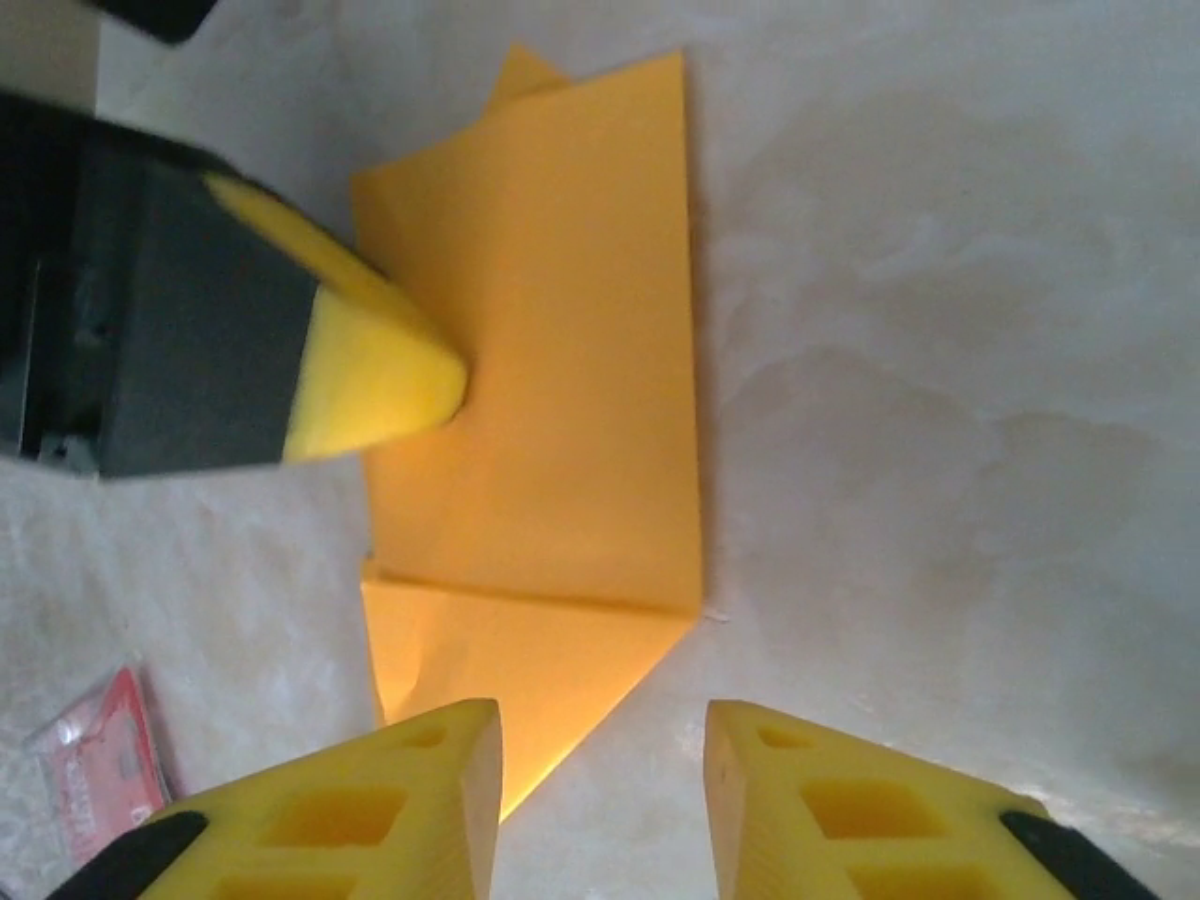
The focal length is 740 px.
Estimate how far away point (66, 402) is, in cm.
14.0
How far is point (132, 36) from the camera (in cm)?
25.2
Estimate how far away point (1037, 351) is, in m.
0.10
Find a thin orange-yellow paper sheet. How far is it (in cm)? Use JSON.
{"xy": [531, 580], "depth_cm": 16.3}
